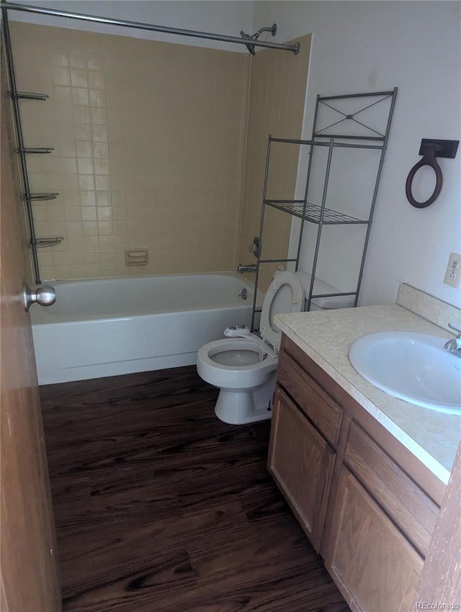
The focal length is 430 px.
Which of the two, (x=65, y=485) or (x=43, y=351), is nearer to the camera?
(x=65, y=485)

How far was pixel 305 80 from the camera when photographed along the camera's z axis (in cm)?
238

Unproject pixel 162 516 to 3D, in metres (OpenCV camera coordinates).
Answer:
(-0.28, 0.87, 1.78)

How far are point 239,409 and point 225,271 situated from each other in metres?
1.51

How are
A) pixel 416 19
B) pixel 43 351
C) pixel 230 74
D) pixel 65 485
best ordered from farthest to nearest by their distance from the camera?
pixel 230 74 > pixel 43 351 > pixel 65 485 > pixel 416 19

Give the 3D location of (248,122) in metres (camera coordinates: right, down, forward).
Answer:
(0.13, -1.36, 3.19)

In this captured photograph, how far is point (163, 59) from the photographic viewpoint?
2.90m

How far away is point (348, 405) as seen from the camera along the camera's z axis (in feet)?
4.31

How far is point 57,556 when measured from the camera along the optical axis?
1318 mm

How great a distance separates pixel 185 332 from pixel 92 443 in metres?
0.92

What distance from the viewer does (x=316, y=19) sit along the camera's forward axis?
2.21 metres

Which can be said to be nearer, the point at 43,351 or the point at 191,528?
the point at 191,528

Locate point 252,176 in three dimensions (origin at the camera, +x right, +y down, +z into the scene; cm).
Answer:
(16, -96, 319)

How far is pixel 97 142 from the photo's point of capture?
293 cm

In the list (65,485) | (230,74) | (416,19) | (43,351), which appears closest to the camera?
(416,19)

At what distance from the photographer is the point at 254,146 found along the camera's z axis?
10.2 feet

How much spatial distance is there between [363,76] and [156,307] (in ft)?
6.89

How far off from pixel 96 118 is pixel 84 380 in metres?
1.72

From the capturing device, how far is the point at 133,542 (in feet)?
5.45

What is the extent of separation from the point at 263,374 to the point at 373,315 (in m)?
0.71

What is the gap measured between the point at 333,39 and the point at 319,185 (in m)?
0.69

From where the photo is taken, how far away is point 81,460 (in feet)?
6.71

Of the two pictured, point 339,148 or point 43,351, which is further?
point 43,351
